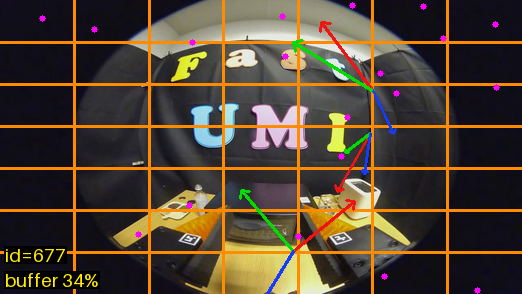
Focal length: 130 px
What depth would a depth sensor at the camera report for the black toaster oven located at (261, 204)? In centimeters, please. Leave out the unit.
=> 34.7
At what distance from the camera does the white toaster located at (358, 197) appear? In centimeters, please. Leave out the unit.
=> 41.2
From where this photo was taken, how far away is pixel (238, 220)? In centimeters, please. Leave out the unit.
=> 29.9
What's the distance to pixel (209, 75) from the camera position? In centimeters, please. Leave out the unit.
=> 73.0
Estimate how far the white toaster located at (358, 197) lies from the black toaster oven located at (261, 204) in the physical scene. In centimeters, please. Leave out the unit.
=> 39.9
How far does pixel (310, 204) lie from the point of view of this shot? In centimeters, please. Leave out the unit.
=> 33.7
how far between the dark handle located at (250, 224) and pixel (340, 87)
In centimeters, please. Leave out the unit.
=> 112.8
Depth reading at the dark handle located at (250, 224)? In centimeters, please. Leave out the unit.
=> 28.8
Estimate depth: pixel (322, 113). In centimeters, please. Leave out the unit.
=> 80.8
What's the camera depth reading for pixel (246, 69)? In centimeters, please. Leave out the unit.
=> 74.5
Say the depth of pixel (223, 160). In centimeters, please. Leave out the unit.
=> 80.6
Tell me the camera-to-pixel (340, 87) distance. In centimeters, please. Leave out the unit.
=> 79.6
